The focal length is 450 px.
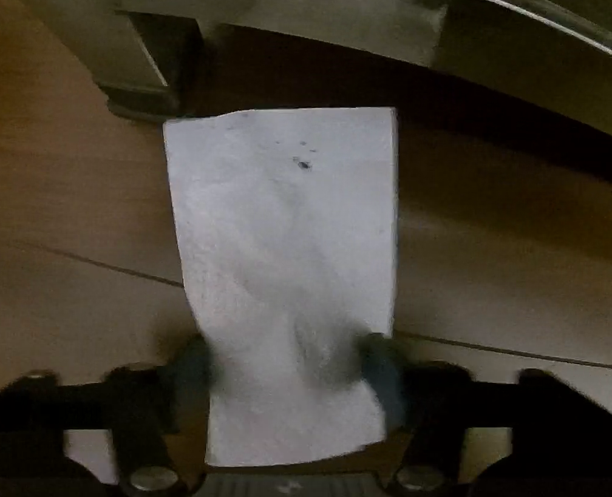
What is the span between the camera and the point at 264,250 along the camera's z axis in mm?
162

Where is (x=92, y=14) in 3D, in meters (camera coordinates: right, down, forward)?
(-0.056, -0.062, 0.100)

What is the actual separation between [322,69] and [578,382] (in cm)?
18.8

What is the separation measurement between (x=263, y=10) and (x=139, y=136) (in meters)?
0.109

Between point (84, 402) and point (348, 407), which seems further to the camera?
point (348, 407)

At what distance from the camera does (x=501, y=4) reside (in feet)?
0.242

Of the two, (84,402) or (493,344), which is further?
(493,344)

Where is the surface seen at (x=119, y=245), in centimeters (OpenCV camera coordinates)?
(-7.7, -0.1, 17.8)

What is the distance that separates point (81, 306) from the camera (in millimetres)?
177

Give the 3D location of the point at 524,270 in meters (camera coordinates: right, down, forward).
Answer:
(0.096, 0.010, 0.184)

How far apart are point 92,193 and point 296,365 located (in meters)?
0.111

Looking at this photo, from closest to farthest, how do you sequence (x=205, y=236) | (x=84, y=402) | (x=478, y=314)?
(x=84, y=402)
(x=205, y=236)
(x=478, y=314)

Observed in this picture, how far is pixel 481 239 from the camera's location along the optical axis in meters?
0.183

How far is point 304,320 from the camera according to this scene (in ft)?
0.533

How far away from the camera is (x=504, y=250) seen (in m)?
0.184

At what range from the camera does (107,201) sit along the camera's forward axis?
0.180 m

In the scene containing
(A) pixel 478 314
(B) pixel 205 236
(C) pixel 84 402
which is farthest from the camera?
(A) pixel 478 314

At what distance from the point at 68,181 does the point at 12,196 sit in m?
0.032

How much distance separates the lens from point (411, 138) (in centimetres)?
18.4

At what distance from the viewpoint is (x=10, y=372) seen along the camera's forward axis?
174mm

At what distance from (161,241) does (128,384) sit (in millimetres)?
90

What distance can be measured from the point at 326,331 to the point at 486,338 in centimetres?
7.3

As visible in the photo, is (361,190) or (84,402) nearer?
(84,402)
